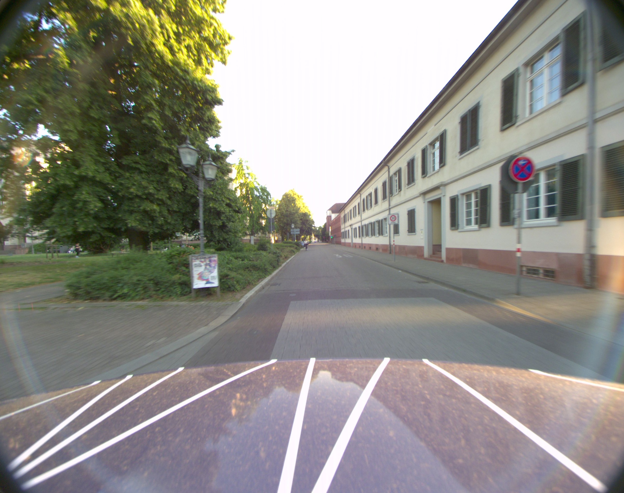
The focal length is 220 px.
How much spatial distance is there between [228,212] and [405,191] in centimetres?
1242

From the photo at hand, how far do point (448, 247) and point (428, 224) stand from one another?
243 cm

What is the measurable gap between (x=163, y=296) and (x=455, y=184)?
1249cm

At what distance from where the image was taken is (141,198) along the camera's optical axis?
10503 mm

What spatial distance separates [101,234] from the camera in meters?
10.5

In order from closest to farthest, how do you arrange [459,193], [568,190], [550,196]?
[568,190] → [550,196] → [459,193]

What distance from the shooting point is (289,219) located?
170 feet

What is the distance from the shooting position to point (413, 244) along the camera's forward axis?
14943 mm

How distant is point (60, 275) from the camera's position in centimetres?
988

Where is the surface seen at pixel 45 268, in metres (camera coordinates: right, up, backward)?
(-16.00, -1.16, -13.11)

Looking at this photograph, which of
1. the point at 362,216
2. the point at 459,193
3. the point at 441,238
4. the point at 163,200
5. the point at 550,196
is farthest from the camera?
the point at 362,216

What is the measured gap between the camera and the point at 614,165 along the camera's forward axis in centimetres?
478

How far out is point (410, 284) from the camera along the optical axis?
319 inches

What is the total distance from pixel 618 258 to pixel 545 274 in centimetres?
183

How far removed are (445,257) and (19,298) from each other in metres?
16.6

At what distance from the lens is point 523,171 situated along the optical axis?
4.99m

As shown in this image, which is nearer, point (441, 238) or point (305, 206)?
point (441, 238)

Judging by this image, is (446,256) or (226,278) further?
(446,256)

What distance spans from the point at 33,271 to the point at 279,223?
4255cm

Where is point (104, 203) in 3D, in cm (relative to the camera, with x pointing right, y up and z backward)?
(-978, 216, -1029)

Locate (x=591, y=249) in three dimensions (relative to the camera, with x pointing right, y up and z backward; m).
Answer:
(6.67, -0.03, -5.26)

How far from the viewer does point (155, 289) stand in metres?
6.27

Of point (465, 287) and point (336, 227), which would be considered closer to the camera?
point (465, 287)
